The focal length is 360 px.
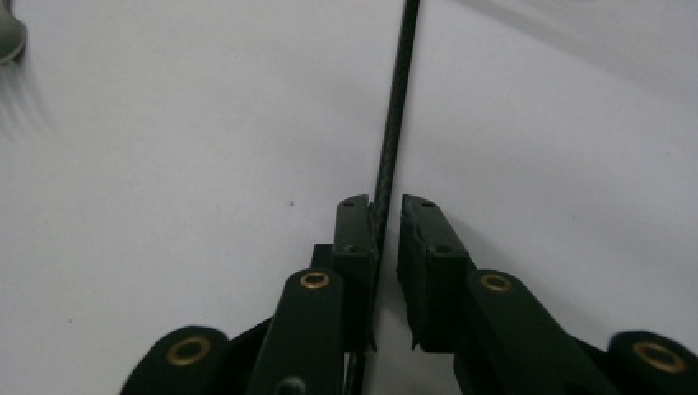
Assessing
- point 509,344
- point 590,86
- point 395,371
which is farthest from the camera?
point 590,86

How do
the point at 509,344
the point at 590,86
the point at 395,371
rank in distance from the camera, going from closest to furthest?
the point at 509,344, the point at 395,371, the point at 590,86

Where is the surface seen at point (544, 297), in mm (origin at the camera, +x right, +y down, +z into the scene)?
(59, 30, 107)

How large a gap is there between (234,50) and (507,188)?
0.115 metres

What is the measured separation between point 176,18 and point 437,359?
163 millimetres

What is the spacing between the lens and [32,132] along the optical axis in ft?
0.440

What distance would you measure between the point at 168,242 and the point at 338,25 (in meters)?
0.103

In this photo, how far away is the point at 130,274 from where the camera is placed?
4.47 inches

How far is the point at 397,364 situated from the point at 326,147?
0.073 metres

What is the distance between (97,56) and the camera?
145 mm

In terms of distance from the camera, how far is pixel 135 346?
4.17 inches

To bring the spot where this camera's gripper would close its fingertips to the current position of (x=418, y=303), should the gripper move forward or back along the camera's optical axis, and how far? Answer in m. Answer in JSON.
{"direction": "back", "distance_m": 0.037}

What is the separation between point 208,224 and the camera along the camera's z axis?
0.118 metres

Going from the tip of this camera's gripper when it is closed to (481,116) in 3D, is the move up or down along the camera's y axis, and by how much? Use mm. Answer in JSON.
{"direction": "up", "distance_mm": 35}

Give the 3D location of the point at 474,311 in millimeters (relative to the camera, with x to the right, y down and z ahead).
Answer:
(22, 20, 62)

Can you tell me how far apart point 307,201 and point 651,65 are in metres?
0.135

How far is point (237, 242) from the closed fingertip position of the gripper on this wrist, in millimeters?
45

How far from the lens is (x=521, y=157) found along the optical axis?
0.396 ft

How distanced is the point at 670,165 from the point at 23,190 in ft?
0.728

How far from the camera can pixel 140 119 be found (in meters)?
0.134

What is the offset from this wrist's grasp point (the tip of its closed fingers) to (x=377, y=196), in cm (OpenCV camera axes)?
(0.0, -0.7, 0.1)

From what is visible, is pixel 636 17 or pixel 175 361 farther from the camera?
pixel 636 17

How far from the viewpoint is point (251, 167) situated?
0.124 m

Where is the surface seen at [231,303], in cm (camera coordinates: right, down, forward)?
(-3.6, 3.2, 10.9)

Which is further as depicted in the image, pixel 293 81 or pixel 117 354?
pixel 293 81

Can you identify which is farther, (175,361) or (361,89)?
(361,89)

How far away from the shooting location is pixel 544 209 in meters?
0.114
